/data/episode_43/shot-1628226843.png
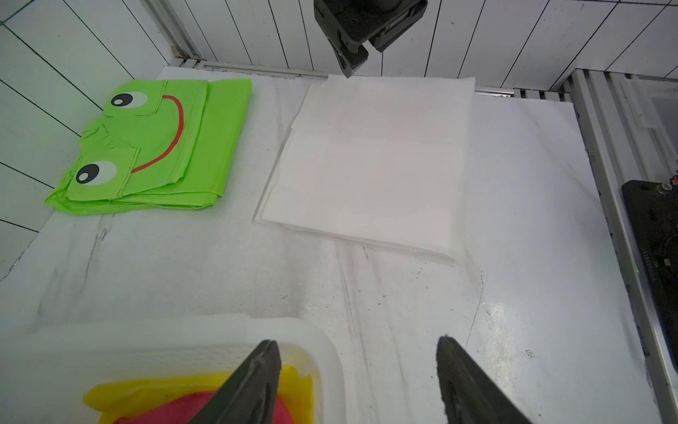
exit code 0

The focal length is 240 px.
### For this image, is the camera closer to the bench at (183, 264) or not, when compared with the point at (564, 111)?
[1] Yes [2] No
[1] Yes

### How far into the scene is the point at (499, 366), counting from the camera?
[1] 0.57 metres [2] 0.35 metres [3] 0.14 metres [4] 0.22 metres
[4] 0.22 metres

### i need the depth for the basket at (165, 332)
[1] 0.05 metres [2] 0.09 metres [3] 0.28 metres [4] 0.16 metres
[4] 0.16 metres

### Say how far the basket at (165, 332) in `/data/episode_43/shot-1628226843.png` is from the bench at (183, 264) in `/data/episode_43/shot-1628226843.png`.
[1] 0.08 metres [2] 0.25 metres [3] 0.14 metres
[3] 0.14 metres

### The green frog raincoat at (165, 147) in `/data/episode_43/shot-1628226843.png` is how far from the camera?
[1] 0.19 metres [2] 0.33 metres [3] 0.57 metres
[2] 0.33 metres

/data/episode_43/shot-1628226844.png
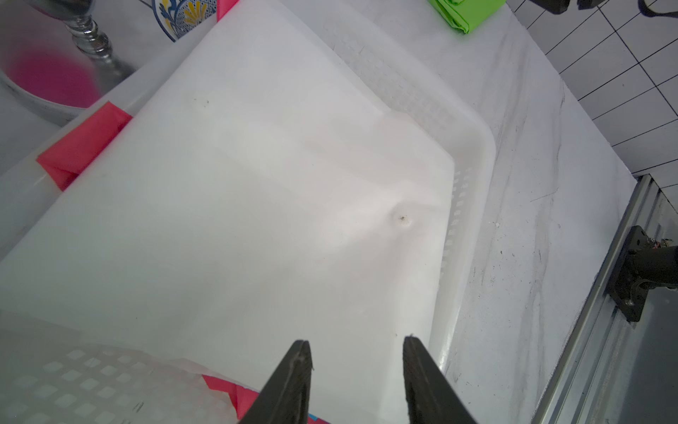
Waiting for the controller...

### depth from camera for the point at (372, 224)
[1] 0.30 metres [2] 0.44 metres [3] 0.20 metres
[3] 0.20 metres

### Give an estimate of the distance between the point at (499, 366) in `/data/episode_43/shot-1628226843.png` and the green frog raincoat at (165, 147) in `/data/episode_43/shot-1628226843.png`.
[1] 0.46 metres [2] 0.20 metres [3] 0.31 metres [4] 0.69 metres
[1] 0.46 metres

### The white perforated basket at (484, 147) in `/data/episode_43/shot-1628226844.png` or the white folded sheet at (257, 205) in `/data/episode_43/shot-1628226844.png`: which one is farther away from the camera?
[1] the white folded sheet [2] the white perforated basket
[2] the white perforated basket

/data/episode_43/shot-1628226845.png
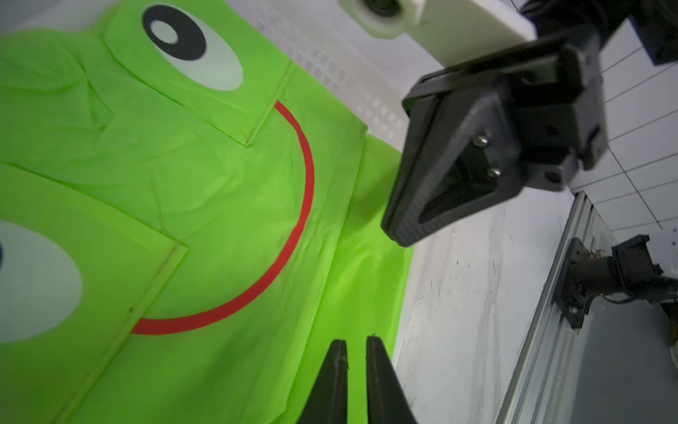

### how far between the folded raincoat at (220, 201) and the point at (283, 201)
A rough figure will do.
0.04 metres

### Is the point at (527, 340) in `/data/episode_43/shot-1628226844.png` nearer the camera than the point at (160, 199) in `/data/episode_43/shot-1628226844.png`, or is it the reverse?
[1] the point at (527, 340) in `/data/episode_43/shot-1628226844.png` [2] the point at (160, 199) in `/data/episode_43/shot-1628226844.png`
[2] the point at (160, 199) in `/data/episode_43/shot-1628226844.png`

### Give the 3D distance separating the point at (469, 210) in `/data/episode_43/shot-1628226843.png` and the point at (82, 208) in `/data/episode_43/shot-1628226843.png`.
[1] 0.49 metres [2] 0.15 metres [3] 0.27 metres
[1] 0.49 metres

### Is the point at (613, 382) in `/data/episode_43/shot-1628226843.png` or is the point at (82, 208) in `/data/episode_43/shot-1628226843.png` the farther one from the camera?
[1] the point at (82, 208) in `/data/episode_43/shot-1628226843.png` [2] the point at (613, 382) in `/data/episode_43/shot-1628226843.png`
[1] the point at (82, 208) in `/data/episode_43/shot-1628226843.png`

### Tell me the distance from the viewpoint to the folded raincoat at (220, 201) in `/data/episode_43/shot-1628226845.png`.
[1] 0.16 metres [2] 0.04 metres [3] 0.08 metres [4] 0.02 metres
[1] 0.16 metres

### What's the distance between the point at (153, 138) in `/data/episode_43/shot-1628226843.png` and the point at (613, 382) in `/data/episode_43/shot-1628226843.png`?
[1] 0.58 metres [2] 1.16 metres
[1] 0.58 metres

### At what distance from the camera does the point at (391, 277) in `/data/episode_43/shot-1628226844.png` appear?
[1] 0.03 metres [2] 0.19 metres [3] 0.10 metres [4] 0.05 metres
[2] 0.19 metres

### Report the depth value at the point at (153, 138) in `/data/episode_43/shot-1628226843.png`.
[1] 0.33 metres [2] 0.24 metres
[1] 0.33 metres

